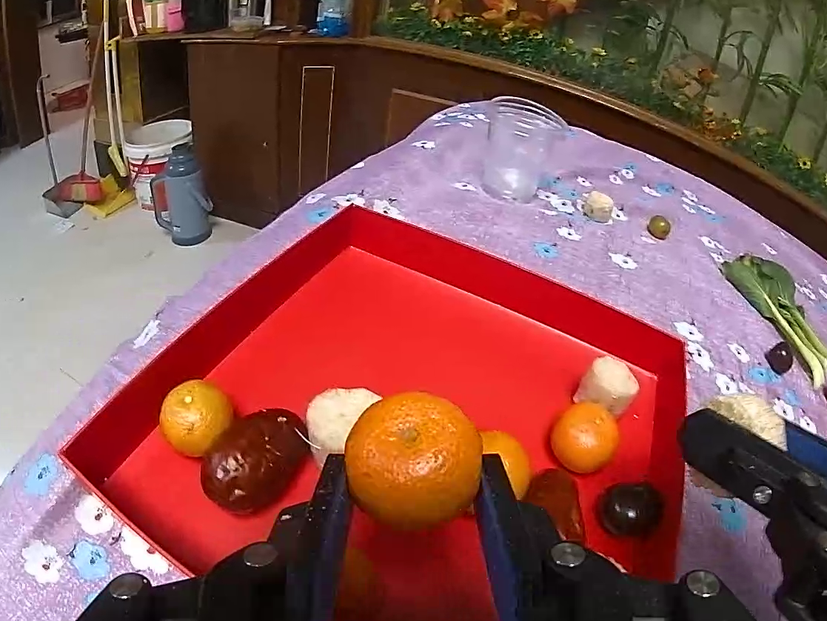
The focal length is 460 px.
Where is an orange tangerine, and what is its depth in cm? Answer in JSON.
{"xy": [412, 460], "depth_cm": 10.3}
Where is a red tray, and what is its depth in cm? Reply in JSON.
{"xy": [415, 264], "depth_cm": 29.9}
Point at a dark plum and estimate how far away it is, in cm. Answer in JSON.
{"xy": [630, 508], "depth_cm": 17.5}
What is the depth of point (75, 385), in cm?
103.3
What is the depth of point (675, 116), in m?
1.052
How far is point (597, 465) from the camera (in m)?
0.197
